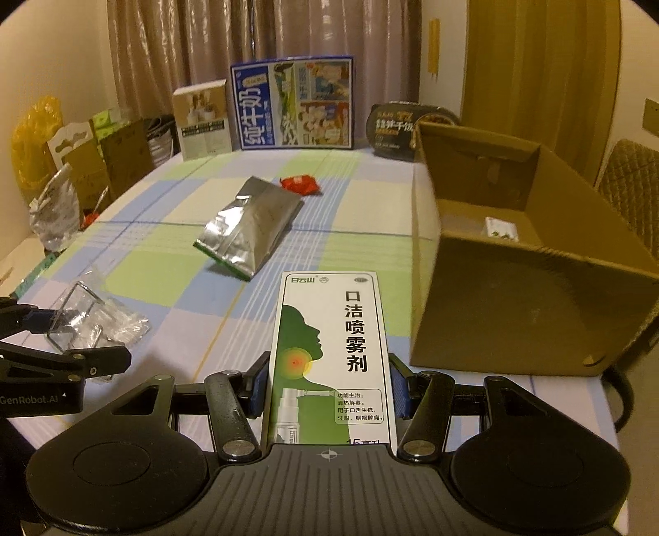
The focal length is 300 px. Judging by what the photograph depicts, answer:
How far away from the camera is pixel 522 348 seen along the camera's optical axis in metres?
0.21

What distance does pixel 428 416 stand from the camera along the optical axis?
0.07m

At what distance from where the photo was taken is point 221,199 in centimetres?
50.8

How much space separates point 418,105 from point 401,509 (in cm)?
67.2

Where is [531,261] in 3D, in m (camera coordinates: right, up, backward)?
(0.125, 0.015, -0.160)

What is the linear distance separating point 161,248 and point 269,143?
0.41 meters

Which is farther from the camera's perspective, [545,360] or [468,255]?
[545,360]

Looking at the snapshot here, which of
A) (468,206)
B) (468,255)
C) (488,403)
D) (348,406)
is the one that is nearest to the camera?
(488,403)

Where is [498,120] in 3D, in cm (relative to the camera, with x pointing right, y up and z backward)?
(44.5, 42.9, -62.8)

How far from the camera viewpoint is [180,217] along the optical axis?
1.532 feet

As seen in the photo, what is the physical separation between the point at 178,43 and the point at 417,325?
6.102 ft

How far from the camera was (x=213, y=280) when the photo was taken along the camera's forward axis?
344 mm

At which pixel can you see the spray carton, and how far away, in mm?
(333,351), 129 mm

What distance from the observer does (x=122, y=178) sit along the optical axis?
109.0 centimetres

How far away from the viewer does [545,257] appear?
0.507 feet

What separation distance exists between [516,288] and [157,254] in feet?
1.40

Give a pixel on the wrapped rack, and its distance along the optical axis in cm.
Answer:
(96, 322), 18.5 cm

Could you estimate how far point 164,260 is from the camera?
382 millimetres

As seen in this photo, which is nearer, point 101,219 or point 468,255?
point 468,255
